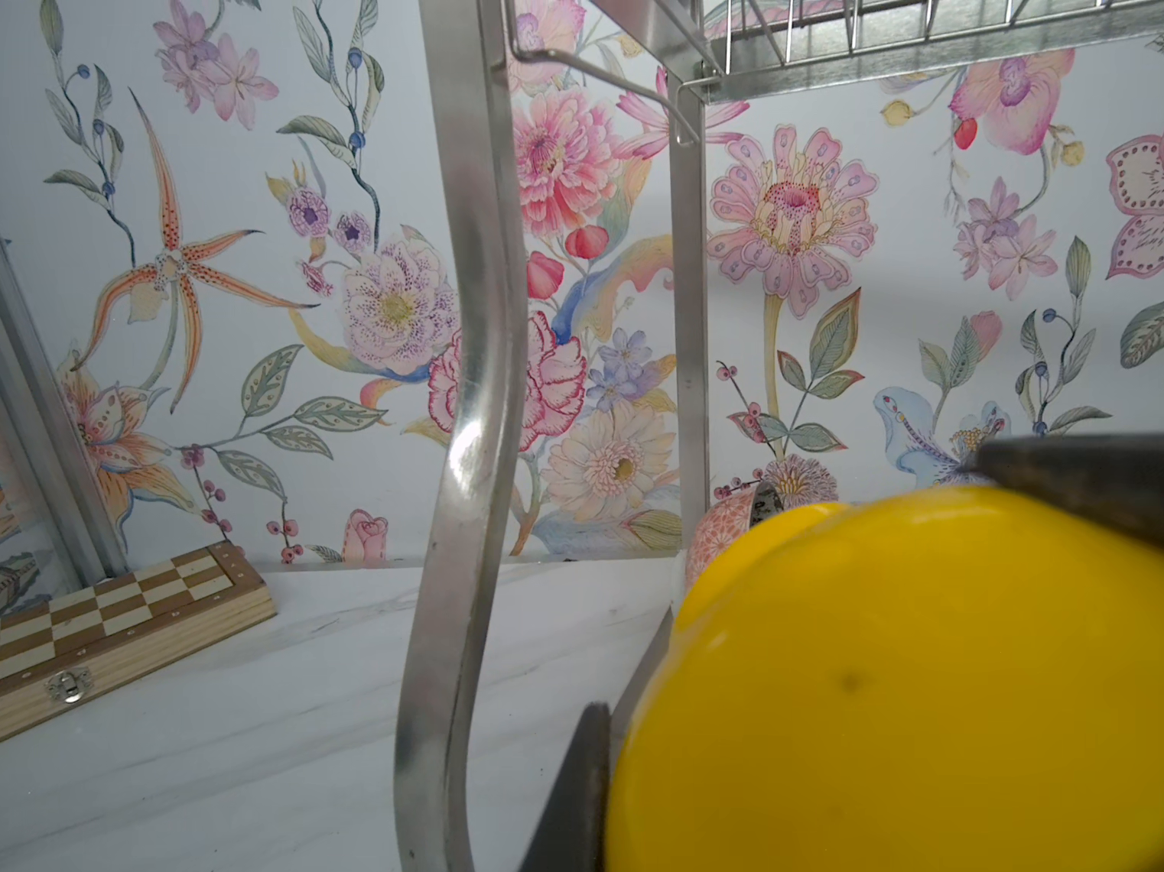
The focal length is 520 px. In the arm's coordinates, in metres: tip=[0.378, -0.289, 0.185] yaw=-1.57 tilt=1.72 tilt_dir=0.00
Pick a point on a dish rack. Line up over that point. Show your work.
Dish rack: pixel (745, 49)
Where the gripper would land: below the picture
Error right in the picture ≈ 0.067 m
Error up in the picture ≈ 0.256 m
Picture right, in the arm's axes = (cos(yaw), sin(yaw)) = (cos(-1.57), sin(-1.57)) = (0.001, -1.000)
Picture up, in the arm's axes = (-sin(yaw), cos(yaw)) = (1.000, 0.001)
Move = error right × picture right + error up × picture up = 0.067 × (0.001, -1.000) + 0.256 × (1.000, 0.001) = (0.256, -0.067) m
New position = tip + move = (0.378, -0.289) + (0.256, -0.067) = (0.634, -0.356) m
Distance to move = √(0.256² + (-0.067)²) = 0.265 m
Lined up before the move (within 0.02 m)? 0.265 ≥ 0.02, so no
